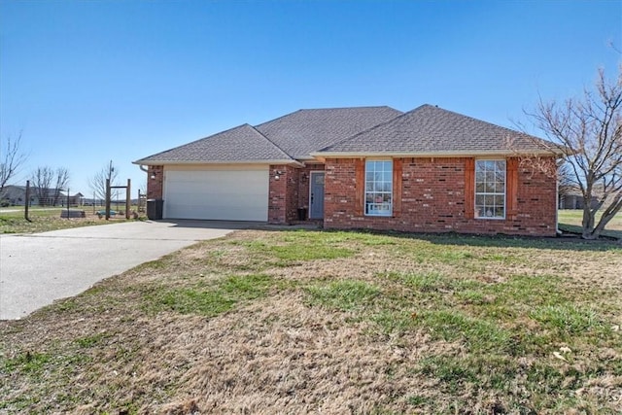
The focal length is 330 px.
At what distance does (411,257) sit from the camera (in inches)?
262

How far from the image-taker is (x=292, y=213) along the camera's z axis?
14812 mm

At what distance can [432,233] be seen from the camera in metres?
10.7

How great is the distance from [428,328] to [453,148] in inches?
350

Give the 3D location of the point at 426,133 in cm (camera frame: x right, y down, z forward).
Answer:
(414, -266, 1197)

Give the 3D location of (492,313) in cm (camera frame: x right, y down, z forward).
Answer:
(199, 116, 364)

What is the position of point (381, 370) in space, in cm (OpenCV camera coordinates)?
(55, 127, 259)

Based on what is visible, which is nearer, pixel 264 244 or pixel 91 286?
pixel 91 286

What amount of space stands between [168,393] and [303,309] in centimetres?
168

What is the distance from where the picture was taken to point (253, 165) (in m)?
14.5

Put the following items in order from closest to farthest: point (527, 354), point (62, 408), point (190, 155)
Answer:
point (62, 408), point (527, 354), point (190, 155)

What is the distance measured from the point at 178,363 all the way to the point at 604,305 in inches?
183

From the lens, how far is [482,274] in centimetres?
531

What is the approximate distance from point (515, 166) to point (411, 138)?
3.38 m

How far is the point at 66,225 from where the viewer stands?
1268cm

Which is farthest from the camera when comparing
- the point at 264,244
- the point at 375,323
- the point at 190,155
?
the point at 190,155

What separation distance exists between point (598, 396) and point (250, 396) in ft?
7.97

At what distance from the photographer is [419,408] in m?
2.19

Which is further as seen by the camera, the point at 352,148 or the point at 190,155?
the point at 190,155

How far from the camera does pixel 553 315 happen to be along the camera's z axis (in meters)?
3.57

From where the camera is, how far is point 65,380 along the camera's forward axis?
2.54 meters

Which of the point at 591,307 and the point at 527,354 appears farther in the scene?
the point at 591,307

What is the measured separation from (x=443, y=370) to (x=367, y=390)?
65cm
